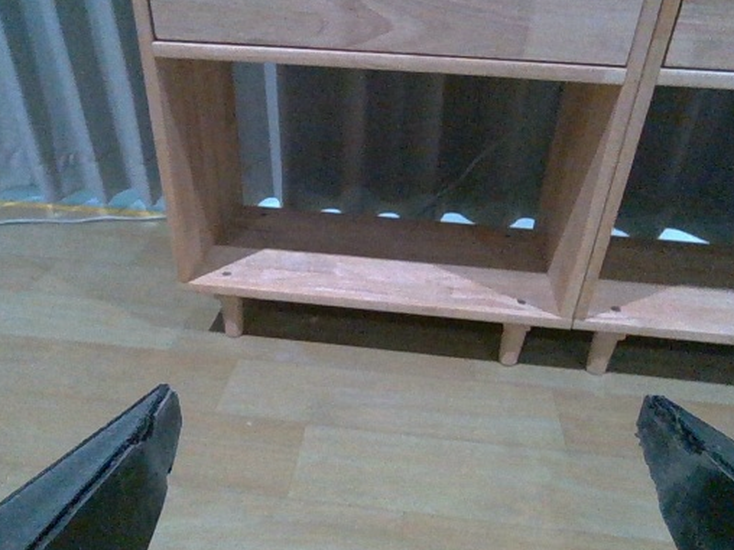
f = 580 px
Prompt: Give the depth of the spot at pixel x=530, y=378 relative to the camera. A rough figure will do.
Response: around 89 centimetres

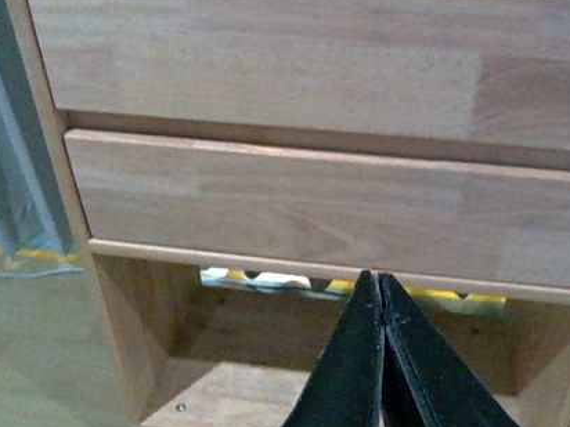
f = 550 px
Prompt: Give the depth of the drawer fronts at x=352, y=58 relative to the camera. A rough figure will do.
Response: around 44 centimetres

